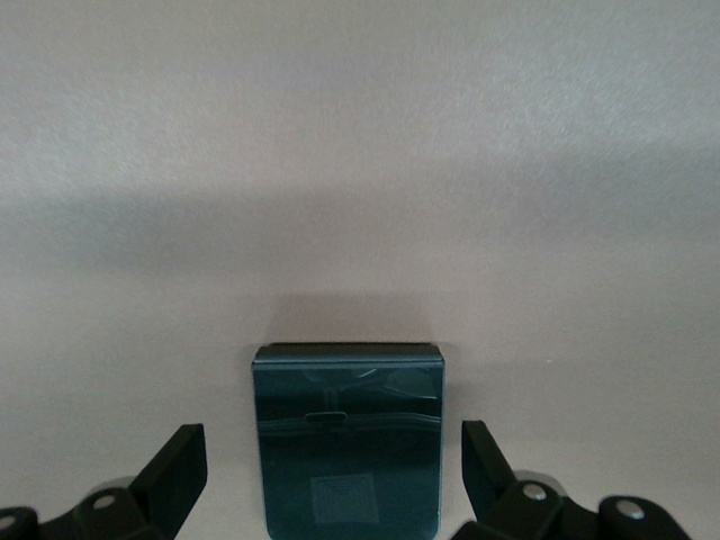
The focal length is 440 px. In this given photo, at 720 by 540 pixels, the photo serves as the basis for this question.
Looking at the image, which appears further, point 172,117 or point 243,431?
point 243,431

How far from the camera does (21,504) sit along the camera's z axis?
0.191m

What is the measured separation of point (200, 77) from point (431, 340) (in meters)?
0.128

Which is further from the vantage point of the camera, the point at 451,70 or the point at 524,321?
the point at 524,321

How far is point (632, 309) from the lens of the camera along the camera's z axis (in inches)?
6.59

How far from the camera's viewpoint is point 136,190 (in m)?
0.160

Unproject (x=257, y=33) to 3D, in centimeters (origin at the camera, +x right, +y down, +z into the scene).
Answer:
(-3.6, -8.2, 14.8)

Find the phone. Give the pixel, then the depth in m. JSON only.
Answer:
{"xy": [347, 440], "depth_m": 0.157}

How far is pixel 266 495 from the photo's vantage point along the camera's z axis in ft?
0.528

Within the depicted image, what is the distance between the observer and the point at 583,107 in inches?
5.95

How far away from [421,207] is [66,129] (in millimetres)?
131

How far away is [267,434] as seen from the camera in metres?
0.156

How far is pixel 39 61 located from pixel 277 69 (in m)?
0.083

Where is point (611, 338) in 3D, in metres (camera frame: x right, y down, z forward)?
(0.098, 0.026, 0.170)

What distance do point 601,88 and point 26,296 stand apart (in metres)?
0.229

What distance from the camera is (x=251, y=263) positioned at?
0.545ft

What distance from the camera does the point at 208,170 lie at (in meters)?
0.159
